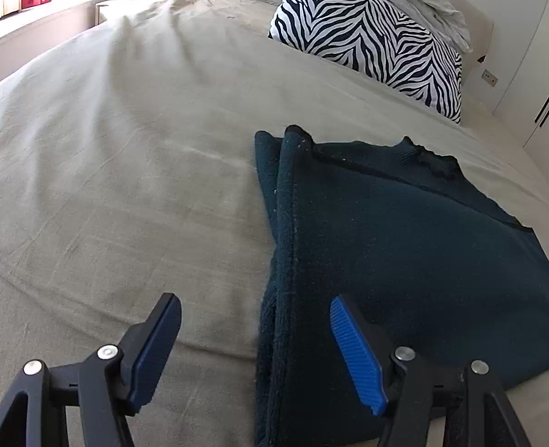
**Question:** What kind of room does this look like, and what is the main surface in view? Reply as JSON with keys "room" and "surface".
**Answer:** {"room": "bedroom", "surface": "bed with a plain beige cover"}

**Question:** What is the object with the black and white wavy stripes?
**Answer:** It is a pillow with a zebra-stripe pattern.

**Question:** Quick one: depth of point column 426, row 251? Reply in plain English.
**Answer:** About 8.7 inches.

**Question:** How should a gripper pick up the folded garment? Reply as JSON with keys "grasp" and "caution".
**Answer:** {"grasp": "pinch the layered fabric together at a folded edge", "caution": "lift slowly so that it does not unfold, and avoid catching the cover underneath"}

